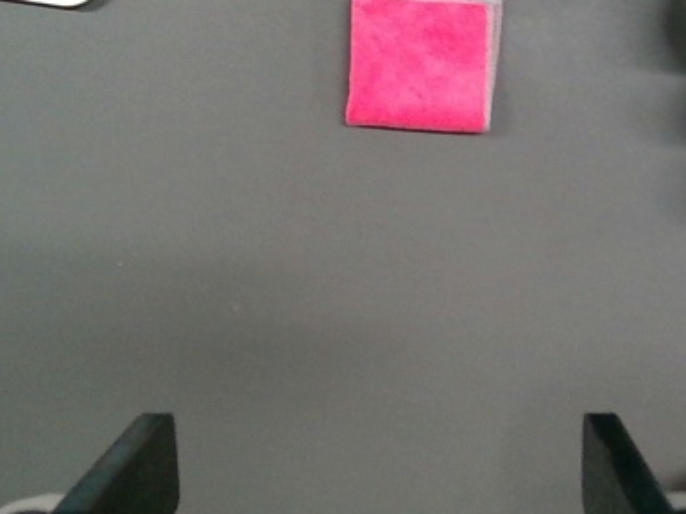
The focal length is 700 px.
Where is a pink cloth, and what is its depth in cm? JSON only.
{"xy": [425, 45], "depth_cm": 57.1}
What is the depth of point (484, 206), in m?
0.607
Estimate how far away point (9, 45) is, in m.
0.596
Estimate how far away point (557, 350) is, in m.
0.624
